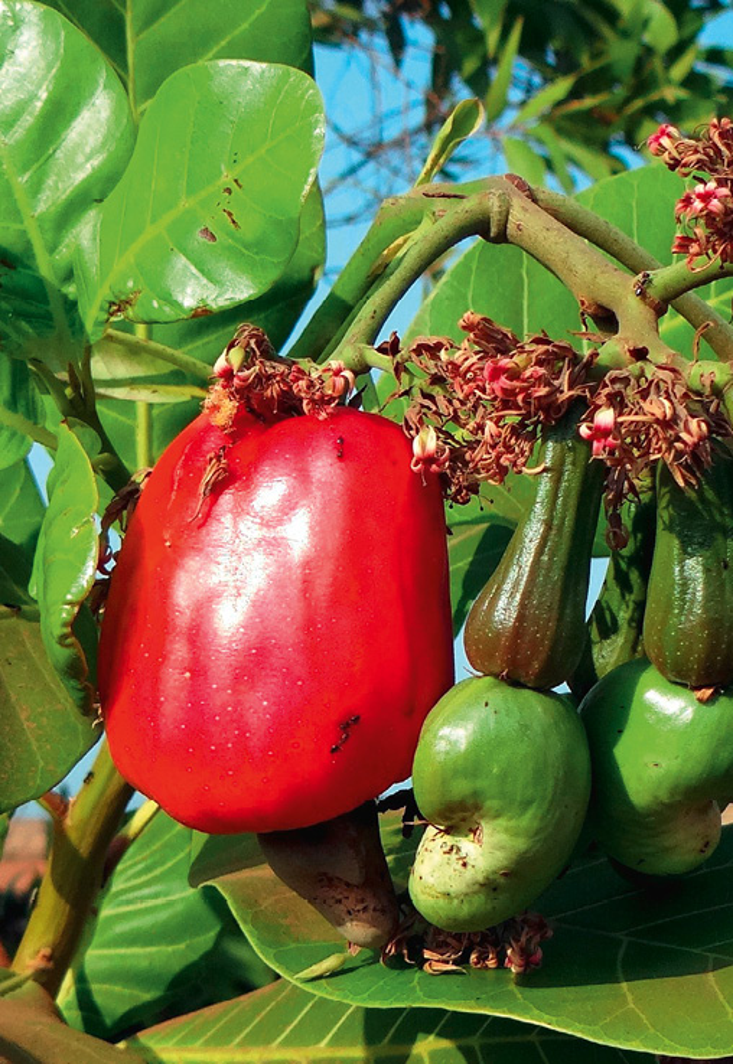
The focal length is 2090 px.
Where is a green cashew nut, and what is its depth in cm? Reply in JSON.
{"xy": [497, 800], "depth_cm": 32.0}
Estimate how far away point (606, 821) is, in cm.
33.3
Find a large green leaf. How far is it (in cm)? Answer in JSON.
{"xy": [68, 567], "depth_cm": 33.3}
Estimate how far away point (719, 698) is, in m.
0.328
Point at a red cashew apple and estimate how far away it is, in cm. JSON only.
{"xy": [277, 622], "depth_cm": 33.1}
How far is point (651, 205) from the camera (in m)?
0.459
